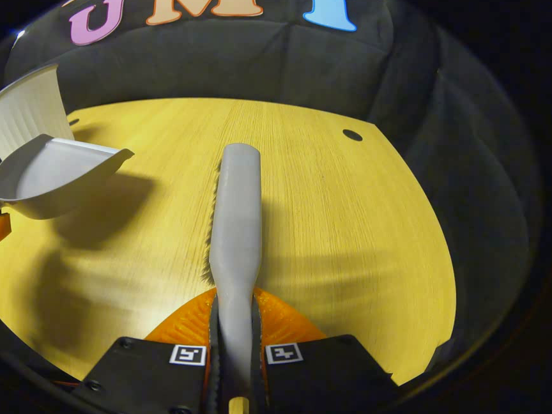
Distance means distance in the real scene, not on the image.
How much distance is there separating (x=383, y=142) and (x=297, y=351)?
1.901 ft

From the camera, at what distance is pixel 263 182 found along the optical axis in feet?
0.934

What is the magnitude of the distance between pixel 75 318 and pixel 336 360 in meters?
0.234

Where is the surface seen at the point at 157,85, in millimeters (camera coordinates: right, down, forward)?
(-312, -418, 446)

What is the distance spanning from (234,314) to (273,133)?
371 mm

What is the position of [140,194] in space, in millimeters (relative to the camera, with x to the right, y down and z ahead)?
(-170, -21, 227)

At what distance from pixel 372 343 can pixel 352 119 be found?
610mm

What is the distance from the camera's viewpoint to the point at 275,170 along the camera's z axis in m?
0.306

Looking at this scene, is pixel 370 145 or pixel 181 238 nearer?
pixel 181 238

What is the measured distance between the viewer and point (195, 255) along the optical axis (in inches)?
7.54

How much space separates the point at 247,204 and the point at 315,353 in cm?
10.5

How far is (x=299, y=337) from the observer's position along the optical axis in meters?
0.082

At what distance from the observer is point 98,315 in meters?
0.119

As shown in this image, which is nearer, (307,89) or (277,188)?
(277,188)

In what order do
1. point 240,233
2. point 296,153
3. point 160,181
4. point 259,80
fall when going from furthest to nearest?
point 259,80
point 296,153
point 160,181
point 240,233

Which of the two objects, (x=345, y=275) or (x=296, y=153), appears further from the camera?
(x=296, y=153)

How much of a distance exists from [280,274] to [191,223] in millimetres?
113

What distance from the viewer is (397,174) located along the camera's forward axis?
39.0 cm

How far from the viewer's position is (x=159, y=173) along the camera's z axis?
10.11 inches

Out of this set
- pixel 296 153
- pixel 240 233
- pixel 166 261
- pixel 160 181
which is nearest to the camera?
pixel 240 233

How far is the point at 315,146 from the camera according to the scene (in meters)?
0.383

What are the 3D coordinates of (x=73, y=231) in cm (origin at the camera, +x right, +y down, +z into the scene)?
(-24.4, 3.0, 16.6)

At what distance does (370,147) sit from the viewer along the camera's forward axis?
0.439m
